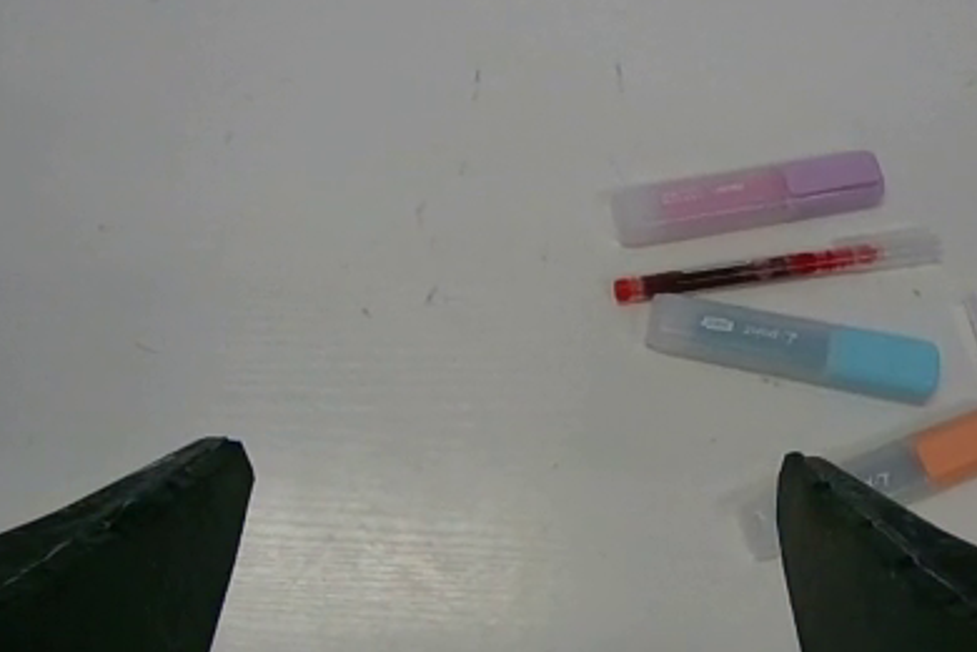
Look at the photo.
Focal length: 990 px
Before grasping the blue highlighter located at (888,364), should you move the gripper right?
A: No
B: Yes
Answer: B
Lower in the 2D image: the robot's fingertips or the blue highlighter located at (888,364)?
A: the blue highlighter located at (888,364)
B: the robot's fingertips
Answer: B
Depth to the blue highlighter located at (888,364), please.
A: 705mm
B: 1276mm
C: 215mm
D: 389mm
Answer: D
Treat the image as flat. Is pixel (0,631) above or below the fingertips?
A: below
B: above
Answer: A
